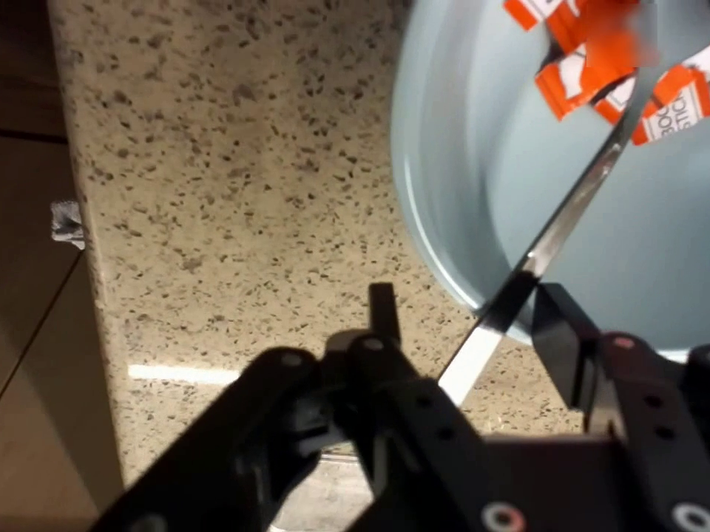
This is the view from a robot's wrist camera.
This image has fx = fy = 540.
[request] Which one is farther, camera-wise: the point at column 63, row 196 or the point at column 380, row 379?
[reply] the point at column 63, row 196
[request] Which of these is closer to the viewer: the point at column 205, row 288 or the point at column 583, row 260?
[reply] the point at column 583, row 260
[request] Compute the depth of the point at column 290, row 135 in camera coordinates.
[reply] around 20.5 centimetres
